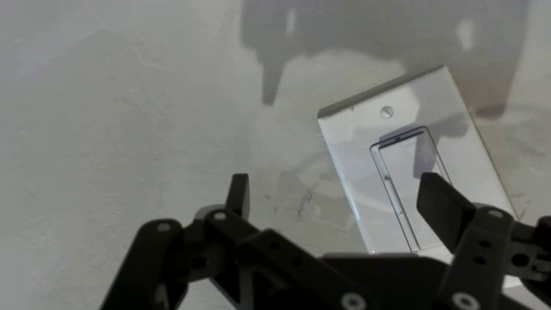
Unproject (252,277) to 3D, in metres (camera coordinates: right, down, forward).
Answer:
(-0.008, 0.037, 0.096)

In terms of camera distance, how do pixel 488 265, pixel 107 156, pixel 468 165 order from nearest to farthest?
pixel 488 265, pixel 468 165, pixel 107 156

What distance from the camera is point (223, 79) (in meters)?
0.23

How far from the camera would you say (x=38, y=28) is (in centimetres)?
27.4

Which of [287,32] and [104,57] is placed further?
[104,57]

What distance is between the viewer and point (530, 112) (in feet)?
0.57

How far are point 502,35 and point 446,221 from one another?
0.386 feet

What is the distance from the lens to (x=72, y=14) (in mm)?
265

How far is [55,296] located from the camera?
268 mm

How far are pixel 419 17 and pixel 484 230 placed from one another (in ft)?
0.47

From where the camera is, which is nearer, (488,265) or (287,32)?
(488,265)

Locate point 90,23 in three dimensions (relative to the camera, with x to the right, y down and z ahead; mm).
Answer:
(-154, -109, 261)

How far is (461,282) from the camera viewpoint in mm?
75

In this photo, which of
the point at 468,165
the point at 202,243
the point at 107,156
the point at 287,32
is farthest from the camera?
the point at 107,156

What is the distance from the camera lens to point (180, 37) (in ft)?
0.78

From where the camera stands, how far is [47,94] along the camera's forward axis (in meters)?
0.27

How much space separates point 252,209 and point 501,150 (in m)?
0.15

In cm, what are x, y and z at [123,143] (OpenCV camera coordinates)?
(-12.3, -1.0, 25.2)

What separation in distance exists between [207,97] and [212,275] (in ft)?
0.48

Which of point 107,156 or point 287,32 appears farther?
point 107,156

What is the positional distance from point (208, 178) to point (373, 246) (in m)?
0.12

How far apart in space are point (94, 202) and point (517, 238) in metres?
0.28

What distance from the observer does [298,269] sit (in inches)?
3.24
